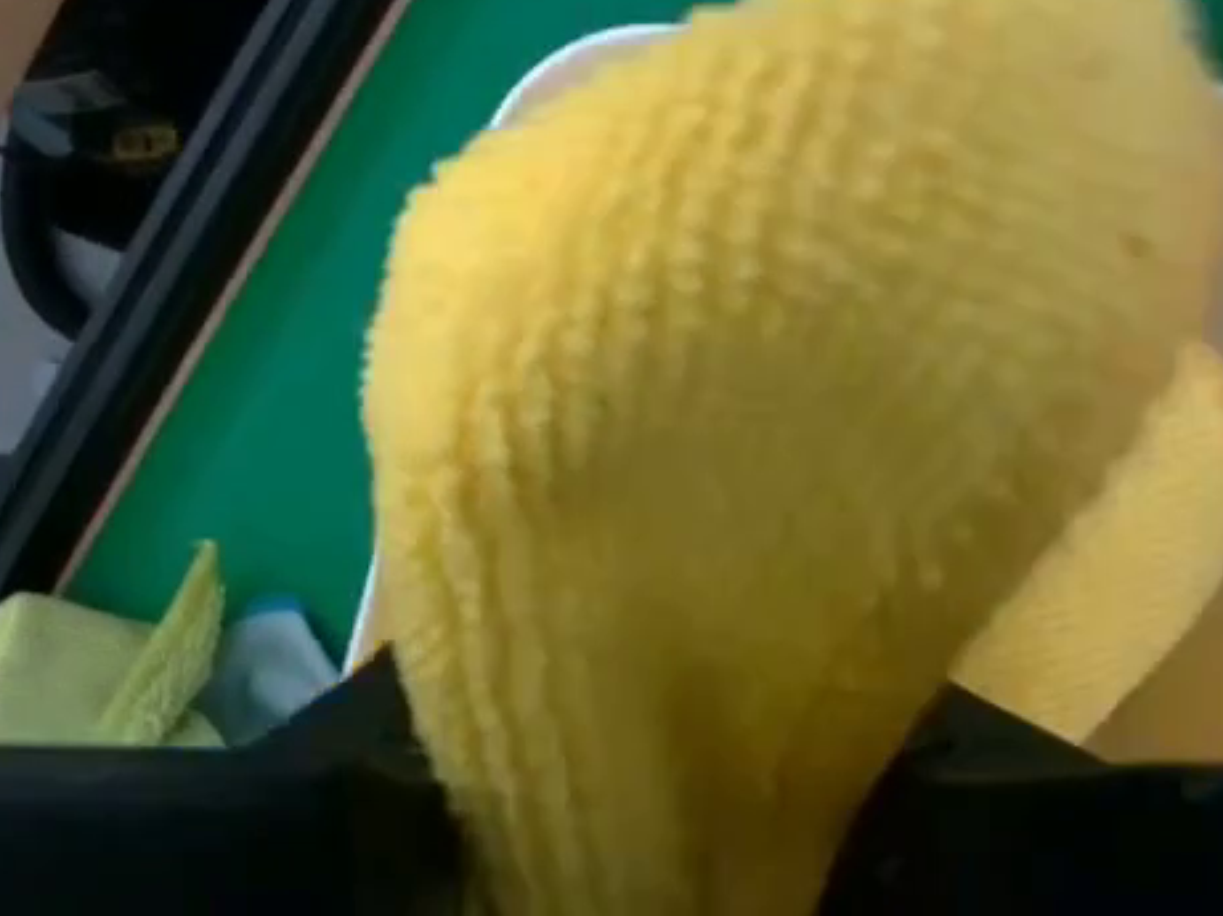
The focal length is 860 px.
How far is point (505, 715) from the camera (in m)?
0.067
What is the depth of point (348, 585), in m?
0.229
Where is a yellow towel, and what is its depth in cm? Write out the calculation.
Position in the image: (789, 412)
Edge pixels: (370, 438), (1136, 438)
Size in the image = 1136 − 370 = 766 px
Real size ≈ 6.7 cm
Distance = focal length × real size ÷ size in the image = 860 × 6.7 ÷ 766 = 7.5 cm
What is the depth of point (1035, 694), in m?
0.113
